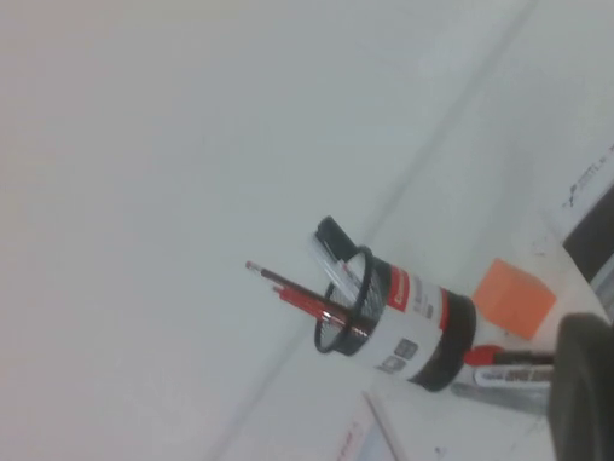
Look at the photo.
Query: Camera distance of the surface at column 545, row 258, in mm? Return JSON.
Result: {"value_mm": 520}
Query: Roughly how far is the surface at column 183, row 186 from the surface at column 202, row 340 in the actual scene, in mm? Return JSON.
Result: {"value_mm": 245}
Query: Tell me how far into the scene the surface at column 75, row 76 sits, measured from the camera. Give it in mm. Return JSON.
Result: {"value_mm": 790}
Query: How much more distant than the surface at column 497, row 347 is the surface at column 202, row 340, in mm? Return JSON.
Result: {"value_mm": 485}
Query: What's the length of the vector from the surface at column 497, row 347 to the surface at column 132, row 373, in mm? Return JSON.
Result: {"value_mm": 646}
Query: How far is the surface at column 183, row 186 from where the picture was taken, in mm? Return JSON.
Result: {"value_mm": 866}
